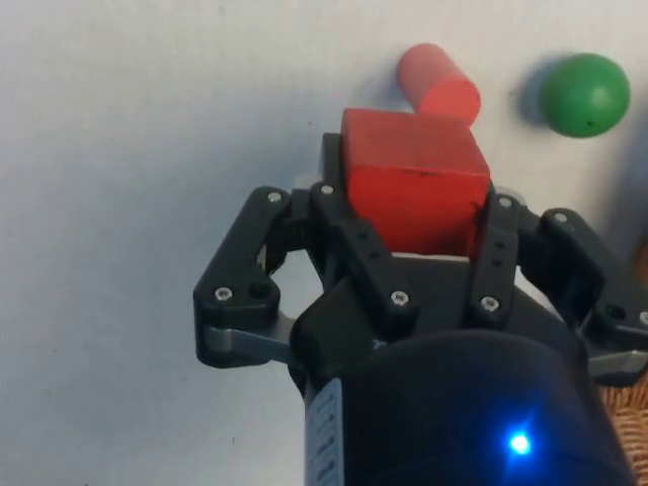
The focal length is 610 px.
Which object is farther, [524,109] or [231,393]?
[231,393]

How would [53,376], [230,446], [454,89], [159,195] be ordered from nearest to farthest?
1. [454,89]
2. [159,195]
3. [53,376]
4. [230,446]

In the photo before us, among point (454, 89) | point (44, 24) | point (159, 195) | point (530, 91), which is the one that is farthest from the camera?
point (159, 195)

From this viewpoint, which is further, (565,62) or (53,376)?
(53,376)

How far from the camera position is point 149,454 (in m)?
0.486

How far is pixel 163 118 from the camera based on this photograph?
342mm

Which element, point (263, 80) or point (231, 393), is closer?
point (263, 80)

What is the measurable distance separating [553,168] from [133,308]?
280mm

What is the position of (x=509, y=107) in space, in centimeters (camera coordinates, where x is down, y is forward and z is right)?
(-8.2, 34.7, 10.3)

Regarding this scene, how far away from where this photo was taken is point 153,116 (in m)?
0.341

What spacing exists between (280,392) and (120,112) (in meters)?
0.229

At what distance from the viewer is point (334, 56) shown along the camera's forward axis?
328 mm

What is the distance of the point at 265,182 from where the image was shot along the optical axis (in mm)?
365

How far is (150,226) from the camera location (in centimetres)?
37.8

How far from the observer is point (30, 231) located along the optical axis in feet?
1.235

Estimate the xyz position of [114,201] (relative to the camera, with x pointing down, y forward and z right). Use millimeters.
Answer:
(-31, 368, -126)

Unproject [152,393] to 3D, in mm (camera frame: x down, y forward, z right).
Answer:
(102, 452, -127)

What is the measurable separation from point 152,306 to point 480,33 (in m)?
0.261

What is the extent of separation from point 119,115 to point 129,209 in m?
0.058

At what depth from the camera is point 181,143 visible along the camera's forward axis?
35.0 centimetres

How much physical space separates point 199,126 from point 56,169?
0.088 m

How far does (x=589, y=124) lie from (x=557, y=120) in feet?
0.051

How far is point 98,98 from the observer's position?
0.335 meters
